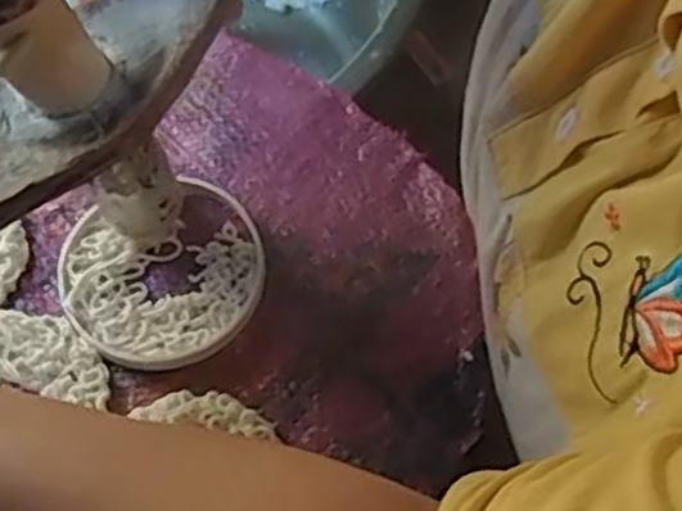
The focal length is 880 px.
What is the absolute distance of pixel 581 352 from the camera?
24.9 centimetres

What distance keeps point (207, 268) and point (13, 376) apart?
89 mm

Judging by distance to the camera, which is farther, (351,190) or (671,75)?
(351,190)

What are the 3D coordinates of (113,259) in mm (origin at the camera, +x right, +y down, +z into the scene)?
(-98, 2, 380)

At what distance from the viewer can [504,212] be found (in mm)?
310

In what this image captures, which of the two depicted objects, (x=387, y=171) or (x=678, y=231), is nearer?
(x=678, y=231)

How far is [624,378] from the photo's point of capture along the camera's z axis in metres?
0.231

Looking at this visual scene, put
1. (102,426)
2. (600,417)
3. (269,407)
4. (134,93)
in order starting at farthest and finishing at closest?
(269,407) → (134,93) → (102,426) → (600,417)

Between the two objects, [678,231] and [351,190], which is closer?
[678,231]

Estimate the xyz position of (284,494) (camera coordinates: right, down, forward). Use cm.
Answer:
(-1.6, 6.6, 24.5)

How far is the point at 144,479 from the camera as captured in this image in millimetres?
251

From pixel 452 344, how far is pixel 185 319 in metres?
0.111

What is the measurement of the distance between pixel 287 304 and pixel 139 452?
0.119 metres

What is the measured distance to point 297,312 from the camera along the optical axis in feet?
1.201

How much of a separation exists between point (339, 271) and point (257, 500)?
5.72 inches

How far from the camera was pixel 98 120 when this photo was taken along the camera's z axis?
30.4 centimetres

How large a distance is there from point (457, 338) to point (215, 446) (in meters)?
0.122

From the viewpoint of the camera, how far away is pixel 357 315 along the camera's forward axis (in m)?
0.361

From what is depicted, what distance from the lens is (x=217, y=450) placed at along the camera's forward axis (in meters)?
0.261

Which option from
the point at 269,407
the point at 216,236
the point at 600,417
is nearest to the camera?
the point at 600,417

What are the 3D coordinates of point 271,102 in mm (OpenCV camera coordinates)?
(-33, -73, 420)

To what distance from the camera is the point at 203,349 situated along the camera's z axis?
13.97 inches

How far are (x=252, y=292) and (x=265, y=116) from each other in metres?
0.094
